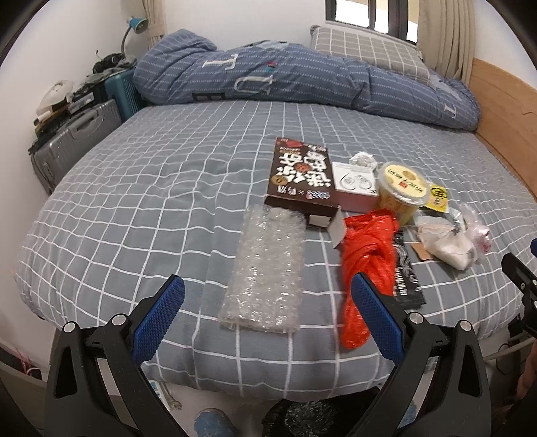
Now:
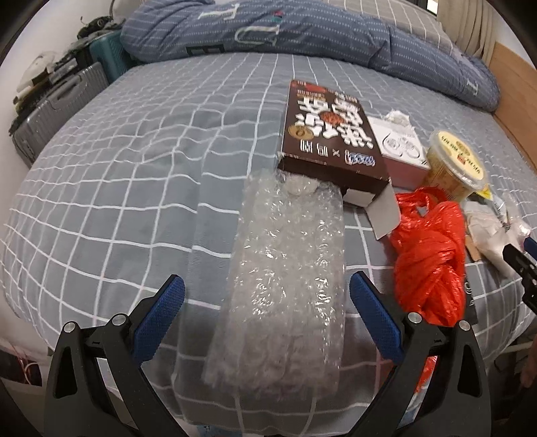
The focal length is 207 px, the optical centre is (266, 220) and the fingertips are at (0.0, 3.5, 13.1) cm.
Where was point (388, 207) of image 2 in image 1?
[339, 226]
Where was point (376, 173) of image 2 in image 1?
[328, 203]
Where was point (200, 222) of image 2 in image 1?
[215, 238]
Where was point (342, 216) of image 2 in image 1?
[305, 233]
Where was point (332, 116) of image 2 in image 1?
[302, 166]
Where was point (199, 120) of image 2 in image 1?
[210, 167]
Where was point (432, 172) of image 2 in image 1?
[381, 198]
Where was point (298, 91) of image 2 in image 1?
[280, 148]
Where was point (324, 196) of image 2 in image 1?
[293, 220]
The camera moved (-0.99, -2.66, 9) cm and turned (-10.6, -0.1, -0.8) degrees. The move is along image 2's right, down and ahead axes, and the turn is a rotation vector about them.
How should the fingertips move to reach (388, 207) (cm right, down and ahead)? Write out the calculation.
Same point in image 1: (339, 226)
Lens distortion: too large to triangulate
Depth by eye ≈ 14.5 cm
Right of the camera ≈ 9.8 cm
Down from the camera ≈ -1.0 cm
Offset = (right, down, depth) - fingertips = (9.8, -1.0, 14.5) - (0.0, 3.5, 13.1) = (9.8, -4.5, 1.4) cm
Between the fingers? no
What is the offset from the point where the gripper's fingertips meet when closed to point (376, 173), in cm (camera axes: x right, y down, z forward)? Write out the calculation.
Same point in image 1: (328, 203)
Lens distortion: too large to triangulate
Depth by eye ≈ 14.1 cm
Right of the camera ≈ 8.5 cm
Down from the camera ≈ -3.6 cm
Offset = (right, down, depth) - fingertips = (8.5, -3.6, 14.1) - (0.0, 3.5, 13.1) = (8.5, -7.1, 1.0) cm
Between the fingers? no
